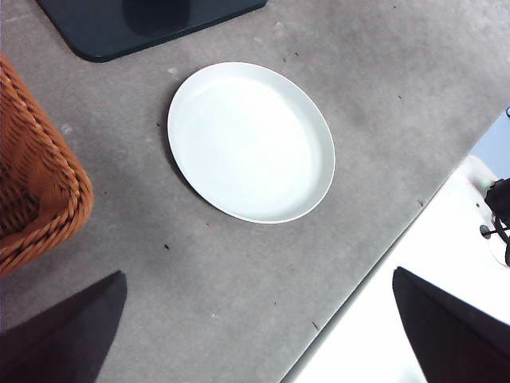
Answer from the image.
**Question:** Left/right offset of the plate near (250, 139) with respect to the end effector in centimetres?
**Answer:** left: 1.2 centimetres

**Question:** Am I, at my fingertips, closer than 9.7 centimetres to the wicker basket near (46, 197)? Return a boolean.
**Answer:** false

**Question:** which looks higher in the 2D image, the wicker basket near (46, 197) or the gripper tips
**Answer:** the wicker basket near (46, 197)

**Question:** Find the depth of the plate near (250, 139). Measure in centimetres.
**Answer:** 39.2 centimetres

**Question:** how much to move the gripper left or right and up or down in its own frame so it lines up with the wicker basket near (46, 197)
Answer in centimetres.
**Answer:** left: 15.8 centimetres, then down: 2.6 centimetres

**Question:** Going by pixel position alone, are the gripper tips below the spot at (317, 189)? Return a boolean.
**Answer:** true

